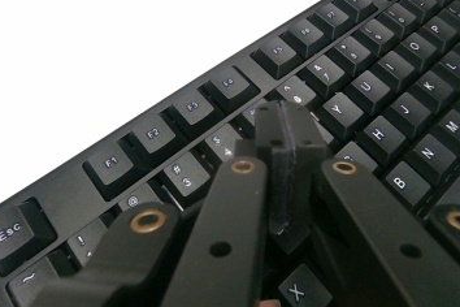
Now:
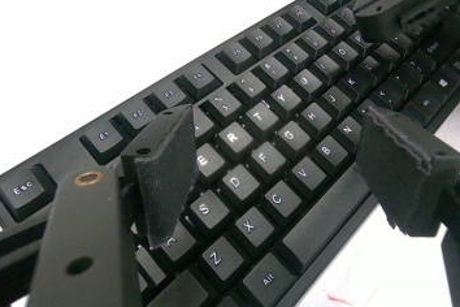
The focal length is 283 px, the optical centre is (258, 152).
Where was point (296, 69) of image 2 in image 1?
[355, 72]
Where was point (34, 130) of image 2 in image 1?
[37, 150]
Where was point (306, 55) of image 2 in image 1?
[366, 52]
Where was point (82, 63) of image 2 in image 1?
[95, 67]
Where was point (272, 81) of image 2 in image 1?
[324, 87]
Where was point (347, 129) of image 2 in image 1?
[427, 152]
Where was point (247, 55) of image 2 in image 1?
[291, 53]
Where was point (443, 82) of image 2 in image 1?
out of view
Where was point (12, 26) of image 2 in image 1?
[22, 27]
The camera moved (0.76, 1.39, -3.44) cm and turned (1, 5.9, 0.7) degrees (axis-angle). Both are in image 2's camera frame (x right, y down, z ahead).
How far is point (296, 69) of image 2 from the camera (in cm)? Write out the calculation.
In image 1: (355, 72)
Lens distortion: small
Without the rotation = (355, 72) rotated by (-1, -5.9, -0.7) degrees = (322, 79)
Disparity in x = 322 - 296 = 26 px
Pixels from centre = 322 - 258 = 64 px
Depth = (focal length * move right - pixels from centre * move ahead) / disparity = (283 * 0.76 - 64 * (-3.44)) / 26 = (215.08 - (-220.16)) / 26 = 435.24 / 26 = 16.7 cm
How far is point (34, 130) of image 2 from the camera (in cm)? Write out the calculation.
In image 1: (37, 150)
Lens distortion: small
Without the rotation = (37, 150) rotated by (-1, -5.9, -0.7) degrees = (-14, 158)
Disparity in x = -14 - 34 = -48 px
Pixels from centre = -14 - 258 = -272 px
Depth = (focal length * move right - pixels from centre * move ahead) / disparity = (283 * 0.76 - (-272) * (-3.44)) / (-48) = (215.08 - 935.68) / (-48) = -720.6 / (-48) = 15.0 cm
